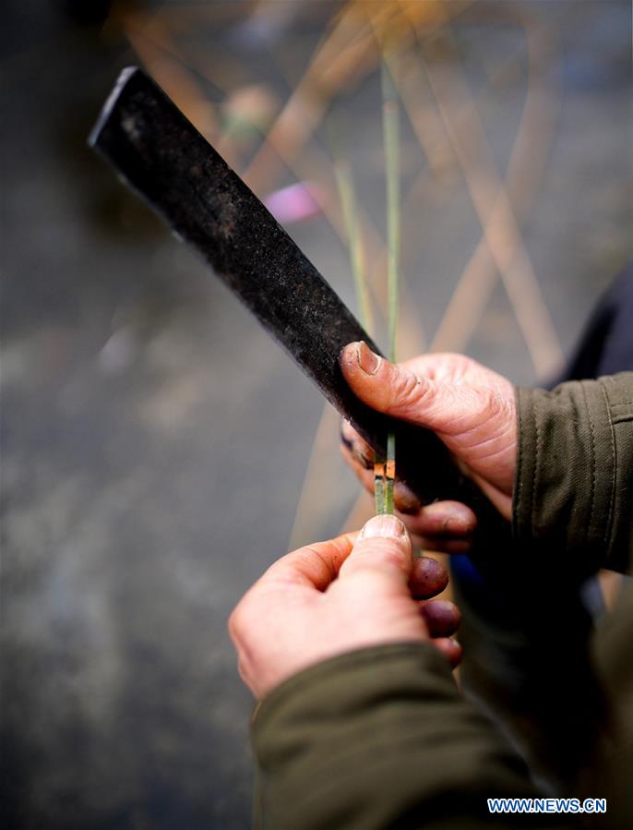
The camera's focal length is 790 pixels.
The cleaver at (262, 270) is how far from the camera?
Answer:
Its depth is about 35.2 cm.
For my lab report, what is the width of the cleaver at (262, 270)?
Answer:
It's about 3.3 cm across.
